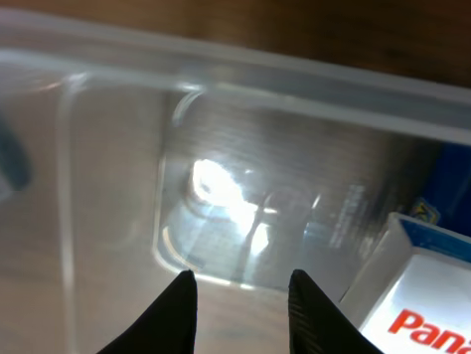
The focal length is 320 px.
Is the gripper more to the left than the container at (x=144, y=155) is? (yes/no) No
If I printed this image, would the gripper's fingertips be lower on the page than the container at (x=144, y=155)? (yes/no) Yes.
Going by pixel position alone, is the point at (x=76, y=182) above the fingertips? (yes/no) Yes.
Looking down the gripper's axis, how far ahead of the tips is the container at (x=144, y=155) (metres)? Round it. 0.07 m.
